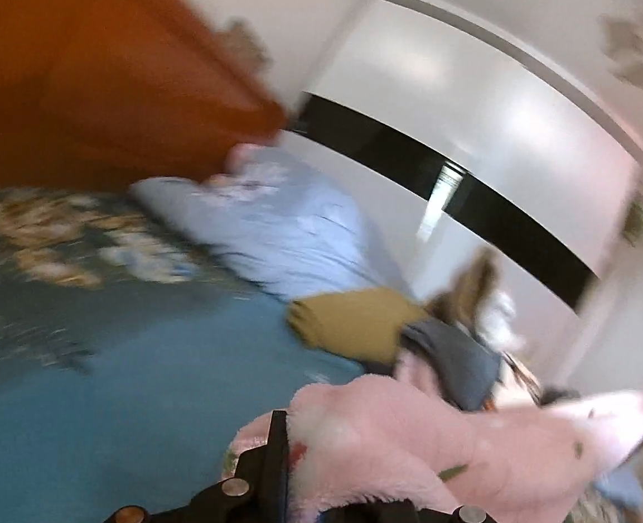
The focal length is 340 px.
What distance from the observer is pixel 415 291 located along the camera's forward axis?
6.138 ft

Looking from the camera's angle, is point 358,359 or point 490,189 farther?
point 490,189

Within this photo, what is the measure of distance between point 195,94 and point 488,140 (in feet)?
5.206

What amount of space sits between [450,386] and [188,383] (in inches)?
14.17

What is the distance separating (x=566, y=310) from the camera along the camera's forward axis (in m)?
1.701

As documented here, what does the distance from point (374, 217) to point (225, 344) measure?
1580 mm

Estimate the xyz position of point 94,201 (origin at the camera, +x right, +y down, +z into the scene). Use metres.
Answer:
(-0.512, -0.165, 0.662)

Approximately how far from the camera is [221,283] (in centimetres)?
62.3

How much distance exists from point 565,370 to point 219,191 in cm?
316.5

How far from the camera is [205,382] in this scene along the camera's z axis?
0.316m

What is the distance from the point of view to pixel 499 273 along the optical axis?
573 mm

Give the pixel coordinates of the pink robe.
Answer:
(407, 438)

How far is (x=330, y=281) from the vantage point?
0.809 metres

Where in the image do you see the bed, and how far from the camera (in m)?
(56, 438), 0.150 m

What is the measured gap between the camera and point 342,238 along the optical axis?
1.059 m

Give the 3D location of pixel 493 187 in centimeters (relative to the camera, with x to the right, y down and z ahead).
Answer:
(97.7, -45.9, 177.2)

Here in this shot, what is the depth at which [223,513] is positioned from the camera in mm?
57

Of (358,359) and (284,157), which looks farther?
(284,157)

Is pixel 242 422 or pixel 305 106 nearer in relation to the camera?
pixel 242 422
